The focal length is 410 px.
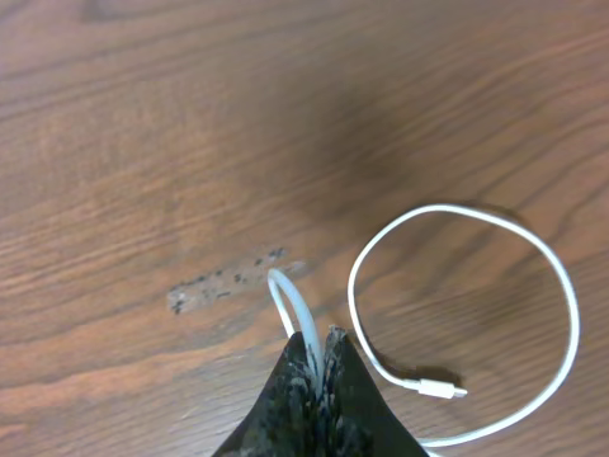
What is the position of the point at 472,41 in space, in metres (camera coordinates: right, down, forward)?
(0.105, -0.116, 0.252)

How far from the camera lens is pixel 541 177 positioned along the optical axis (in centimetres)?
23.1

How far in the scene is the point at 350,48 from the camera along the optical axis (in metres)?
0.260

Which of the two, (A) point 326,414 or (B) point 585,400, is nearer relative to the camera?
(A) point 326,414

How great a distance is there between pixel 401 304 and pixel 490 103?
5.15 inches

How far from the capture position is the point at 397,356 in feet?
0.730

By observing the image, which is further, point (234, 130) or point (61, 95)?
point (61, 95)

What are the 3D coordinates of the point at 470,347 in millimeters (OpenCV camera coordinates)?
(89, 64, 219)

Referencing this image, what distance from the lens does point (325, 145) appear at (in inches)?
9.83

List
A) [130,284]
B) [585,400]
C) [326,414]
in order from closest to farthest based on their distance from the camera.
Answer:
[326,414] < [585,400] < [130,284]

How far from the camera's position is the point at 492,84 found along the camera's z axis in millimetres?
245

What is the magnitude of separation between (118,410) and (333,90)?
0.227 m

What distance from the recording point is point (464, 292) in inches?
8.85

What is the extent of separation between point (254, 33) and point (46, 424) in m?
0.270

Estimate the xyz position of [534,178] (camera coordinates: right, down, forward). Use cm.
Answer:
(13.2, -2.9, 23.2)

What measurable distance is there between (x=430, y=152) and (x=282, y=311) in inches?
4.98

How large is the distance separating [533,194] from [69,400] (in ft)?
0.956

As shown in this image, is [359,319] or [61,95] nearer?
[359,319]

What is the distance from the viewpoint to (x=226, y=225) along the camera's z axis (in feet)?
0.812

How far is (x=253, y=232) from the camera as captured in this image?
245 mm

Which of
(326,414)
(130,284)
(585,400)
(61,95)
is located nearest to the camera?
(326,414)

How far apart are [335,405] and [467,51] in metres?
0.250

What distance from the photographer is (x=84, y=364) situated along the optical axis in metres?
0.242
